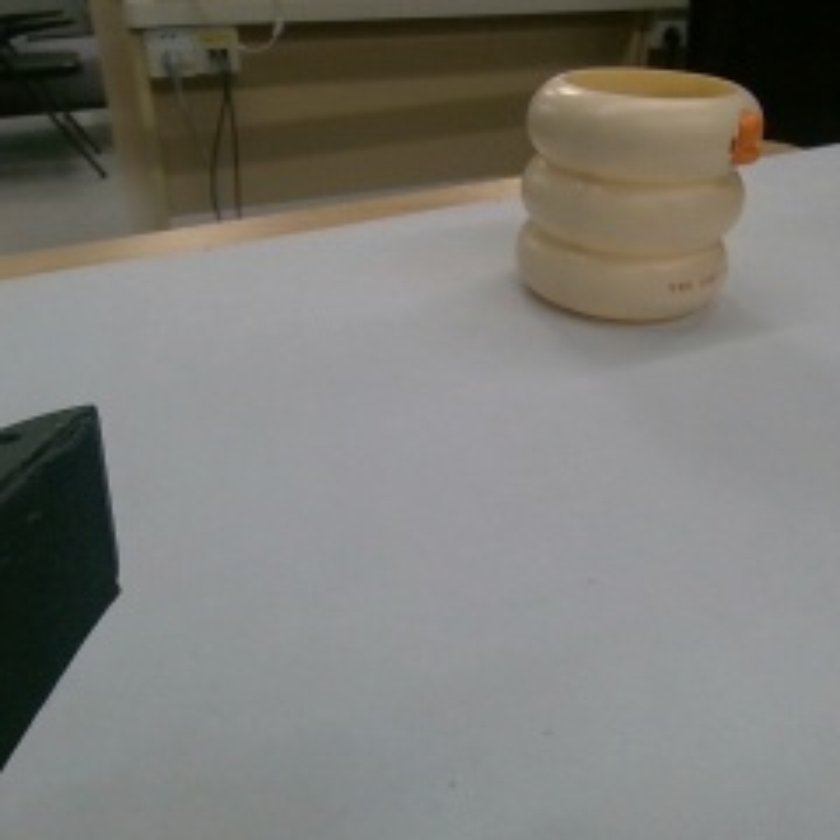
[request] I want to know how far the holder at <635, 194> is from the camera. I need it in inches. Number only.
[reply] 12.8
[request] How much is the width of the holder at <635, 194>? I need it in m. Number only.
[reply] 0.098
